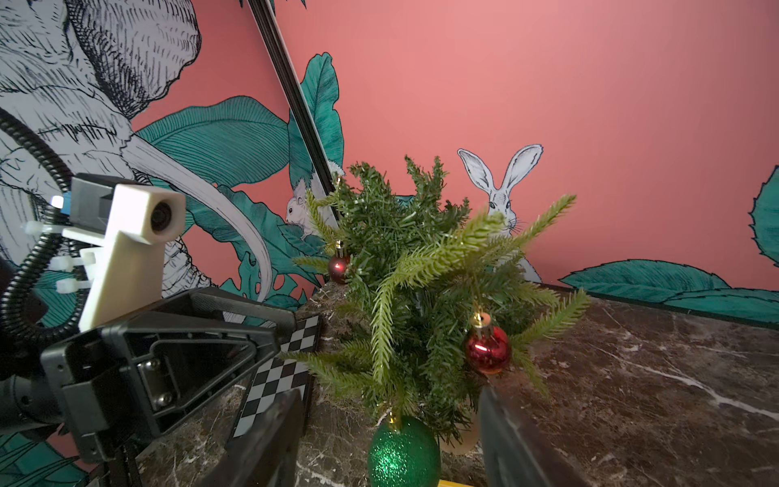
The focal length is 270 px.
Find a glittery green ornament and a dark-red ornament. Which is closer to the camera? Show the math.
Glittery green ornament: at (404, 457), depth ≈ 19.6 cm
Dark-red ornament: at (488, 345), depth ≈ 15.6 cm
Depths: 15.6 < 19.6
Closer: dark-red ornament
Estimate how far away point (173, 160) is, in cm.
57.6
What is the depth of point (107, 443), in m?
0.137
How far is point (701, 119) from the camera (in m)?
0.368
